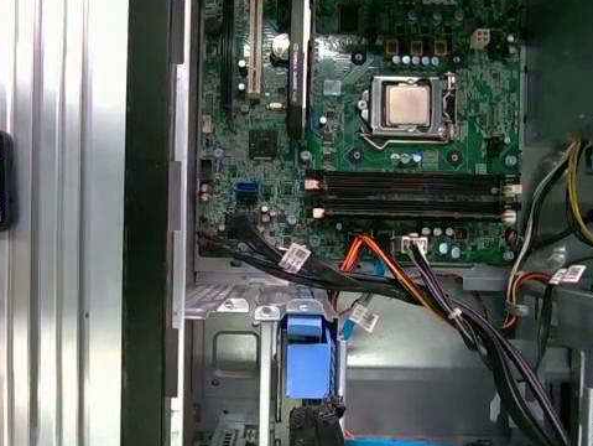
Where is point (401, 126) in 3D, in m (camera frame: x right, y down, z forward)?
(0.080, -0.073, 0.375)

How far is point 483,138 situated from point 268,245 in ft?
0.636

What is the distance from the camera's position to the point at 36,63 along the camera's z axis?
1.291 feet

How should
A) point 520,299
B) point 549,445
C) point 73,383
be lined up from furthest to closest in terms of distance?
point 73,383 → point 520,299 → point 549,445

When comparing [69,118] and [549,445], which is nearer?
[549,445]

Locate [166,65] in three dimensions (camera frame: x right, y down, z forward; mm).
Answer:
(-58, -70, 218)

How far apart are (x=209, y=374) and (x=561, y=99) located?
32.8 cm

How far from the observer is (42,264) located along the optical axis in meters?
0.390

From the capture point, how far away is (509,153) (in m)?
0.381

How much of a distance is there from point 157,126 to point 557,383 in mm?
359

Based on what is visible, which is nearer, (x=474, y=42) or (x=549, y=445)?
(x=549, y=445)

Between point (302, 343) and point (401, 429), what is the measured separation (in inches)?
8.17

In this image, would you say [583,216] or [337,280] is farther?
[583,216]

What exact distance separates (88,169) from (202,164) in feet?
0.330

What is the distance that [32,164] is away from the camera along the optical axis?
391mm

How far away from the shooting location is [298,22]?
1.018 ft

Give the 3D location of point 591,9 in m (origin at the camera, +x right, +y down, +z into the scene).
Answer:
(0.184, -0.133, 0.310)

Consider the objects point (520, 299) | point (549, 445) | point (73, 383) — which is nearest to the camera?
point (549, 445)

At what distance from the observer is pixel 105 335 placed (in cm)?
39.0

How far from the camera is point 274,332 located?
9.32 inches

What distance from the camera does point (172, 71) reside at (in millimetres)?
222

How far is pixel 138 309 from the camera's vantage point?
215 millimetres

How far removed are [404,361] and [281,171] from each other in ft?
0.593
